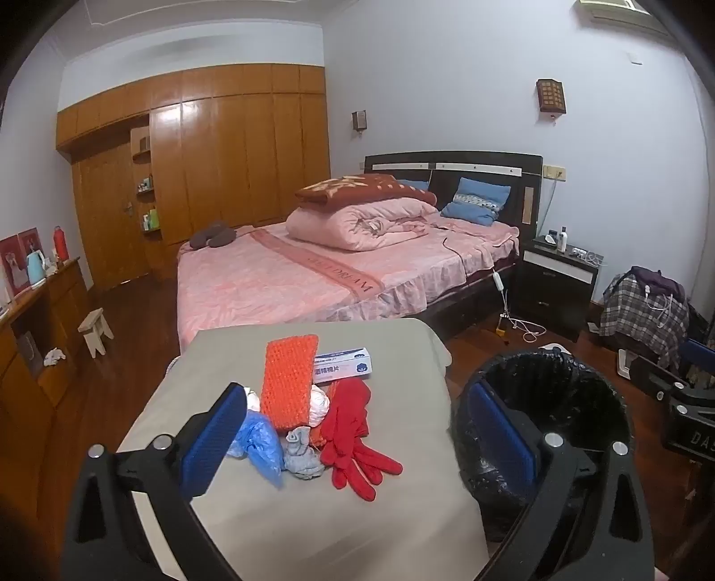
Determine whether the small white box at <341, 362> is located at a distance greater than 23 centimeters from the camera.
yes
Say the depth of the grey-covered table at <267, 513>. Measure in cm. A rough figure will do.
25 centimeters
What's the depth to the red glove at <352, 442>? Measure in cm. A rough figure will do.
32 centimeters
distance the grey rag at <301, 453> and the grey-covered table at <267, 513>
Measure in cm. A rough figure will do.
10 centimeters
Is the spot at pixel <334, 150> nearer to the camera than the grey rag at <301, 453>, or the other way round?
the grey rag at <301, 453>
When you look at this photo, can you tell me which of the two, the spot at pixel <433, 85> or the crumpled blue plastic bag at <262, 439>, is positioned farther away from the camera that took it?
the spot at pixel <433, 85>
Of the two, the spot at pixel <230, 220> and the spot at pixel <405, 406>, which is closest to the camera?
the spot at pixel <405, 406>
